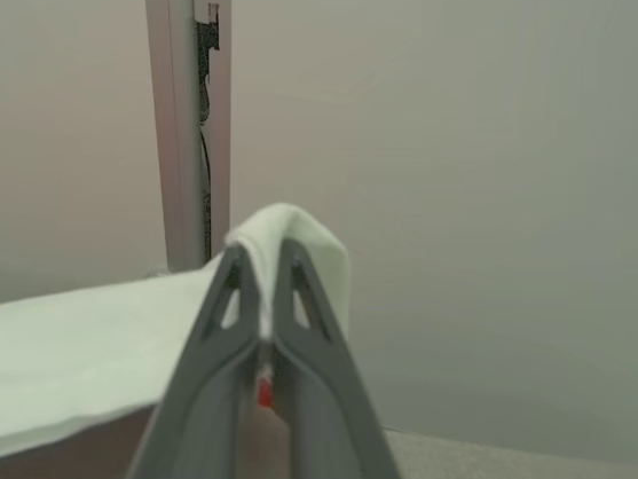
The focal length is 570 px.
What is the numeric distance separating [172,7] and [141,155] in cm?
13.4

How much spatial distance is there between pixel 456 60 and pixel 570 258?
0.657ft

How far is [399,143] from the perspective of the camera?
451 mm

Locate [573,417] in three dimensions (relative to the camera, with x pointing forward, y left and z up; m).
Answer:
(0.594, -0.257, -0.181)

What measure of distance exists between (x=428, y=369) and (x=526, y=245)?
6.82 inches

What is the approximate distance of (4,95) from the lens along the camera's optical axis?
0.47m

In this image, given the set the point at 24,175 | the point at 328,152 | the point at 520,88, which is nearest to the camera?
the point at 520,88

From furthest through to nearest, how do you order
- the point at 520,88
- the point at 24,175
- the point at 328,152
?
the point at 24,175
the point at 328,152
the point at 520,88

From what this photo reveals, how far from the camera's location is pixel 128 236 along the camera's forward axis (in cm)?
54.0

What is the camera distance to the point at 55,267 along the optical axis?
0.57 metres

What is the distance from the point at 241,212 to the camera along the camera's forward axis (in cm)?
50.8

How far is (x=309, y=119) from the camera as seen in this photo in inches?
17.68

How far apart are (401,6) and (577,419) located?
45.1 cm

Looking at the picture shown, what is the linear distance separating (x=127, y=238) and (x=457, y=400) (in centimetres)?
38.0

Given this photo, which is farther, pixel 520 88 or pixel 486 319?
pixel 486 319

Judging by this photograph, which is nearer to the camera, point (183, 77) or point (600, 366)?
point (183, 77)

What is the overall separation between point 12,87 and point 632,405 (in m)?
0.65

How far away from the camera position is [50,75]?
451 millimetres

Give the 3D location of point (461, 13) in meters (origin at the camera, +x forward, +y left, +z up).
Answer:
(0.390, -0.097, 0.156)

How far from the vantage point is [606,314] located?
1.693 ft

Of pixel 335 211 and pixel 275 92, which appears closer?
pixel 275 92

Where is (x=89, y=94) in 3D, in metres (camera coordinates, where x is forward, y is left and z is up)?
(0.458, 0.195, 0.124)

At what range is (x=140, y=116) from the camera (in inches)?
18.33
